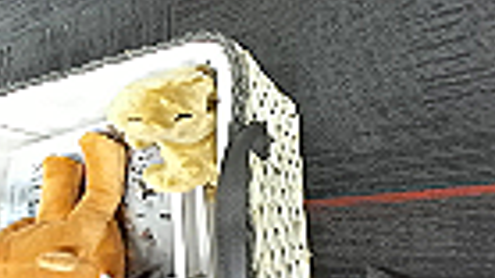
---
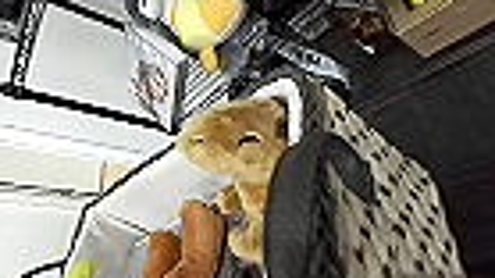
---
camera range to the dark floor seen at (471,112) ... 87.7 cm
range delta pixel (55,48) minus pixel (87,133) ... -56.4 cm
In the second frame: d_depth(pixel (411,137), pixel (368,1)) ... 24.9 cm
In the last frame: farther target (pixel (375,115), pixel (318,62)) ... pixel (375,115)
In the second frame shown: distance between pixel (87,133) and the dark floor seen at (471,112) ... 166.9 cm
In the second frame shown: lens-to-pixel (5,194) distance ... 247.2 cm
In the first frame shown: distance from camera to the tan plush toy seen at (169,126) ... 20.5 cm
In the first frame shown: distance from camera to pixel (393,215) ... 31.7 cm
